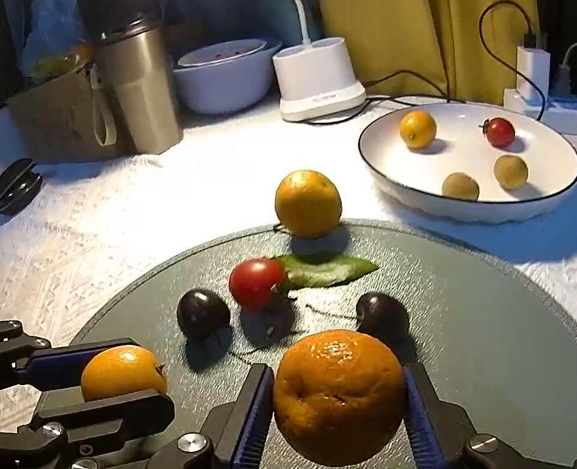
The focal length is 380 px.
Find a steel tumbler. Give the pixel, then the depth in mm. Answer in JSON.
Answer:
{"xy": [139, 83], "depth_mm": 372}

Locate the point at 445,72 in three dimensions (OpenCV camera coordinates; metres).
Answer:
(0.190, -0.210, 0.414)

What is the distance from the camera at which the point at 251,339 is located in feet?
0.631

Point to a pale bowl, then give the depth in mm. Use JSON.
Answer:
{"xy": [223, 74], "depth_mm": 420}

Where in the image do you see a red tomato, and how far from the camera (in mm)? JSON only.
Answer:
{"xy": [257, 282], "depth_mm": 191}

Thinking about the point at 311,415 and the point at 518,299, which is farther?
the point at 518,299

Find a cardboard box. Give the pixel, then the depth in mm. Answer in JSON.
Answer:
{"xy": [59, 117], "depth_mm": 434}

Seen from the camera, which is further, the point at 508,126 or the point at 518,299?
the point at 508,126

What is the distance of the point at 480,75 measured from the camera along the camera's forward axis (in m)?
0.383

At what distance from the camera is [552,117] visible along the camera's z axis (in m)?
0.309

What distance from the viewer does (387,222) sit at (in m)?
0.247

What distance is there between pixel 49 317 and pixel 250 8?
1.598ft

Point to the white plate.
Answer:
(555, 193)

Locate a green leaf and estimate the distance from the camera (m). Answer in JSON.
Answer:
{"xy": [330, 269], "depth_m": 0.219}

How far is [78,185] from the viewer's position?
42.1 centimetres

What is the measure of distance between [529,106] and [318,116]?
23.7 cm

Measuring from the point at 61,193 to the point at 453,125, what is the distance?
45.9cm

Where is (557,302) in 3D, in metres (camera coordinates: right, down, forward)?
(0.144, 0.034, 0.162)

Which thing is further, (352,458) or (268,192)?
(268,192)

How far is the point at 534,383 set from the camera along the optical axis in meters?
0.133

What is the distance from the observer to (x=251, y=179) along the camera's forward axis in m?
0.334

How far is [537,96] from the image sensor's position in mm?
323

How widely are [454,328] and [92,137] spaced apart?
46.5 centimetres
